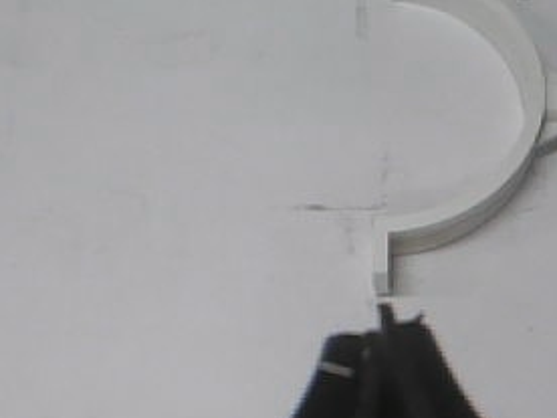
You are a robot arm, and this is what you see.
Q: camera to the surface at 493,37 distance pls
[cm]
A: Approx. 38.8cm.
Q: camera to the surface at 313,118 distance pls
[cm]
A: Approx. 38.6cm.
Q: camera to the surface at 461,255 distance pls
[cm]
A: Approx. 35.4cm.
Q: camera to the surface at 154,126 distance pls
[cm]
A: Approx. 39.1cm.
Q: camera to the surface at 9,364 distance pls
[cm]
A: Approx. 35.5cm.
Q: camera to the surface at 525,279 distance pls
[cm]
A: Approx. 34.6cm.
